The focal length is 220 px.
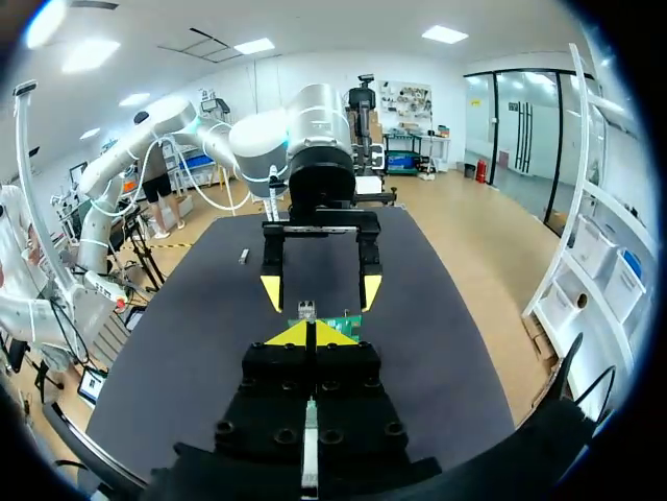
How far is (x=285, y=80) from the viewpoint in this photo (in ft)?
9.936

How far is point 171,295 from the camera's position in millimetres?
424

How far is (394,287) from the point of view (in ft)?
1.328

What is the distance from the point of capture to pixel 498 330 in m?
0.923

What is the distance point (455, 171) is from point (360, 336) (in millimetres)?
4713

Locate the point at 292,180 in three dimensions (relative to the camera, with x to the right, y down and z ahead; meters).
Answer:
(-0.027, -0.062, 0.209)

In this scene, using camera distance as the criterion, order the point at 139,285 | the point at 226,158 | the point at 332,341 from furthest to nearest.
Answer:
the point at 139,285, the point at 226,158, the point at 332,341

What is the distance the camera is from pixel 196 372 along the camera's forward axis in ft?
0.876

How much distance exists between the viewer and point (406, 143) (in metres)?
3.557

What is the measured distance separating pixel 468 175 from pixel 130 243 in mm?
5819

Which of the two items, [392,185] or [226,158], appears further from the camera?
[392,185]

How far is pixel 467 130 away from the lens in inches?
131.35

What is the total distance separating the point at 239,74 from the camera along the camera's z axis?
292.6 cm

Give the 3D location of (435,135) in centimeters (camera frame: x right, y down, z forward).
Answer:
(218.9, -206.2, 340.8)

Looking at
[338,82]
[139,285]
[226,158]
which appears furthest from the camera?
[338,82]

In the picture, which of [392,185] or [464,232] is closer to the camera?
[464,232]

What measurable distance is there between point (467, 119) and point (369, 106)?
10.460ft

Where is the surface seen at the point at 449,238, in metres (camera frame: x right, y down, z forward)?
(1.213, -0.048, 1.809)

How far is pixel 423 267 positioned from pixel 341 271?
18.2 centimetres

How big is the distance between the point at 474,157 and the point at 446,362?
468.6cm

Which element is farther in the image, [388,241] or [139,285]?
[139,285]

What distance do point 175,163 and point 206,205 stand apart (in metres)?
1.685

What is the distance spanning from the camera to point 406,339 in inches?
11.91
